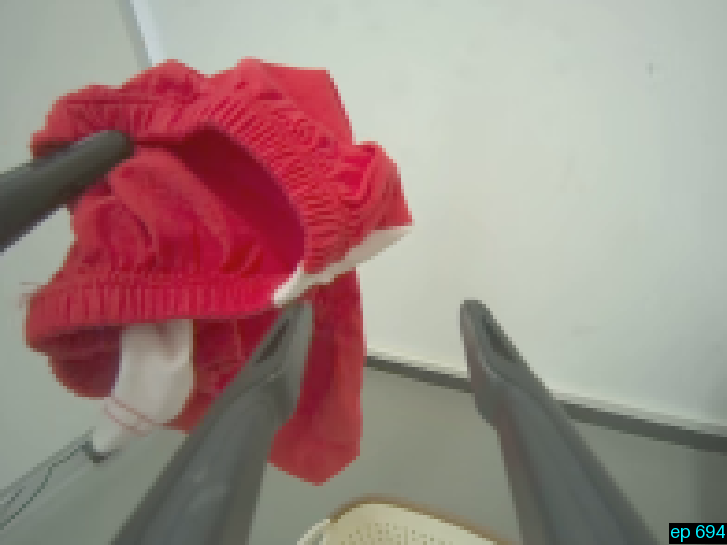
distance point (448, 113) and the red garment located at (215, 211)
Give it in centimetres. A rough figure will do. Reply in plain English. The red garment located at (215, 211) lies at a distance from point (448, 113) of about 50 centimeters.
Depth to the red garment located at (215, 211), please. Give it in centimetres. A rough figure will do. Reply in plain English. In camera coordinates, the red garment located at (215, 211) has a depth of 15 centimeters.
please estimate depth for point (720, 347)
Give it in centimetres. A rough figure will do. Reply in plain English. From the viewpoint of this photo, point (720, 347) is 48 centimeters away.
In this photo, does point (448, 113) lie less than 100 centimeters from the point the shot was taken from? yes
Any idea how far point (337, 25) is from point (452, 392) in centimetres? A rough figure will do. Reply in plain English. distance from point (337, 25) to point (452, 392) is roughly 74 centimeters
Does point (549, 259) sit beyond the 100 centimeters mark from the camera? no
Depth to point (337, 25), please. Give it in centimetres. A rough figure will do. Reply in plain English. The estimated depth of point (337, 25) from the camera is 60 centimeters.
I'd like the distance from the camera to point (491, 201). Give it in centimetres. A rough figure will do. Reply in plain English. In camera coordinates, point (491, 201) has a depth of 58 centimeters.
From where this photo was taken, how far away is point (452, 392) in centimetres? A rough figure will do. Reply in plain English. Relative to the camera, point (452, 392) sits at a depth of 81 centimeters.
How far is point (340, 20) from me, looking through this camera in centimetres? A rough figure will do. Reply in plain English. From where the picture was taken, point (340, 20) is about 60 centimeters away.
